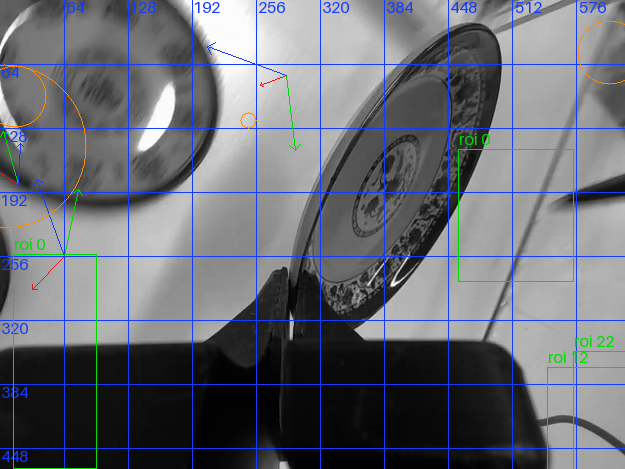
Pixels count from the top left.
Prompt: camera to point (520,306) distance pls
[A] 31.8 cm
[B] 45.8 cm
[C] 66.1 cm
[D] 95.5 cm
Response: [B] 45.8 cm

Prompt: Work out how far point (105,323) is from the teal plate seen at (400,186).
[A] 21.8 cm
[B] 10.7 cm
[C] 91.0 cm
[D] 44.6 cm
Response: [A] 21.8 cm

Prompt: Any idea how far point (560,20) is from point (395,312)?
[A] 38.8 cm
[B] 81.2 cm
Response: [A] 38.8 cm

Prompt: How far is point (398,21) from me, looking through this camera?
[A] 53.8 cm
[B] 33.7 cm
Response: [B] 33.7 cm

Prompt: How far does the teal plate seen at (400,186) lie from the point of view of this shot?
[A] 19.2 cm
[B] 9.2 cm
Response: [A] 19.2 cm

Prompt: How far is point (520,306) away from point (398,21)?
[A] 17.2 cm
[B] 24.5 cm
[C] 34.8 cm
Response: [C] 34.8 cm

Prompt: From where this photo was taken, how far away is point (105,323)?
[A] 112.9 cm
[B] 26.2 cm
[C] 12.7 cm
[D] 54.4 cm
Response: [B] 26.2 cm

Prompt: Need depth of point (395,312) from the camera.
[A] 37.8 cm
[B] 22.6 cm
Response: [A] 37.8 cm

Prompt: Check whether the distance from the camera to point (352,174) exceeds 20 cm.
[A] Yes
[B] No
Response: [B] No

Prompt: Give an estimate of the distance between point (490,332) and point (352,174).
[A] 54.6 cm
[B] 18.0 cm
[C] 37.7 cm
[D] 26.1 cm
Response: [C] 37.7 cm

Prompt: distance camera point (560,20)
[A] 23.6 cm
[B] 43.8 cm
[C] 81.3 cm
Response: [B] 43.8 cm

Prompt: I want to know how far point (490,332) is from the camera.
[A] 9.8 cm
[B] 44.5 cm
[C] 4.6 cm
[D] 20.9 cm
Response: [B] 44.5 cm

